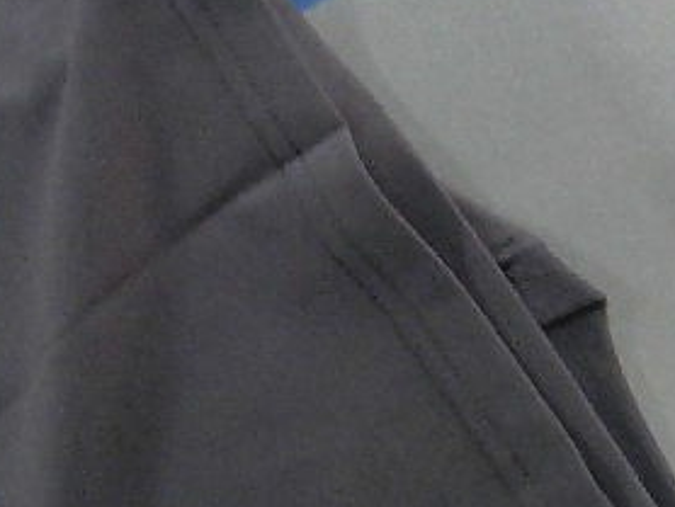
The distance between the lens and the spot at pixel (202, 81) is 284mm.
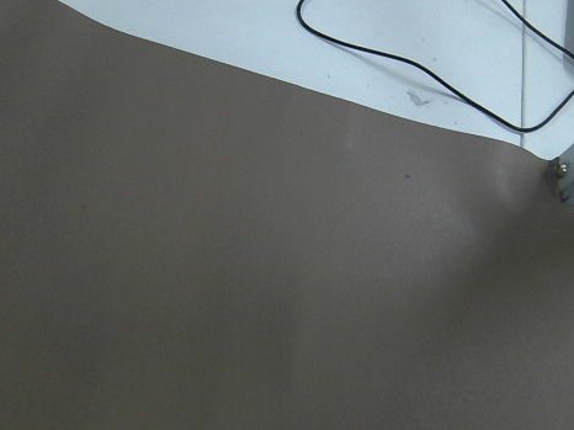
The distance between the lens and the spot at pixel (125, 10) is 487mm.
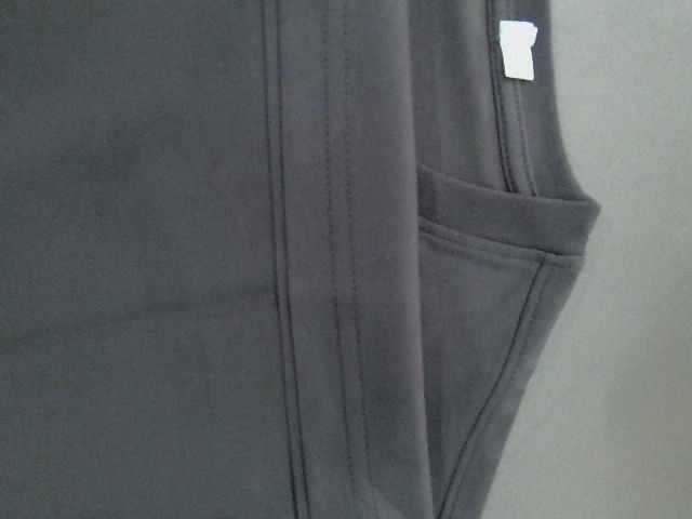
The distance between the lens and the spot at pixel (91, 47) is 151mm.
